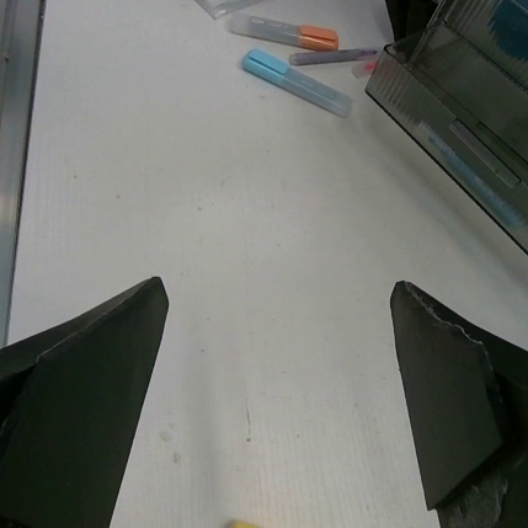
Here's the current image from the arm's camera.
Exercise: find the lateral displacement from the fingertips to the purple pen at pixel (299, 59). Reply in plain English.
From here, 0.2 inches right.
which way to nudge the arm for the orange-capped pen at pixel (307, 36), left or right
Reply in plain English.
The orange-capped pen at pixel (307, 36)? right.
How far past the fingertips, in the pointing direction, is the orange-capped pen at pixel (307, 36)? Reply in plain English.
About 16.3 inches, forward only.
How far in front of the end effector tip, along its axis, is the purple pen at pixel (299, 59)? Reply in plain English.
Looks like 15.3 inches.
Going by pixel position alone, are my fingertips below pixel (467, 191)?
Yes.
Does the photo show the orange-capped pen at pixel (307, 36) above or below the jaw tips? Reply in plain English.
In the photo, the orange-capped pen at pixel (307, 36) is above the jaw tips.
